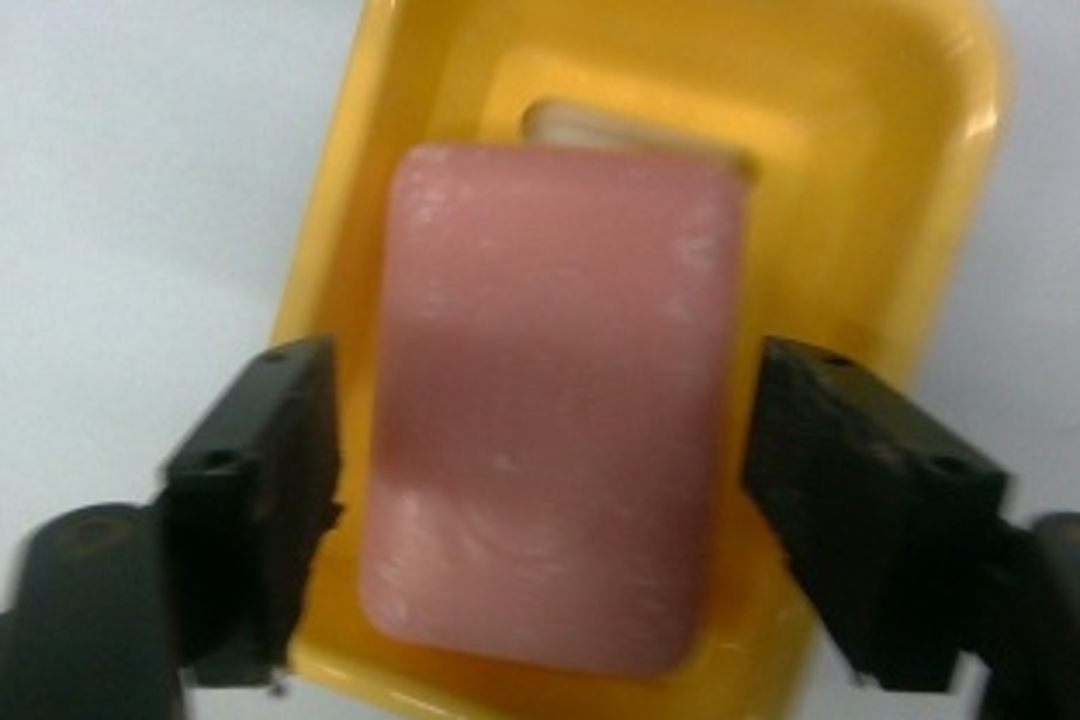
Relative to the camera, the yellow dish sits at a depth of 10.6 cm.
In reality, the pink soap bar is 4.1 cm wide.
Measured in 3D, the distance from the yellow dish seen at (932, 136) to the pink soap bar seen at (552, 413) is 7.0 cm.
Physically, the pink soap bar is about 6.3 cm in length.
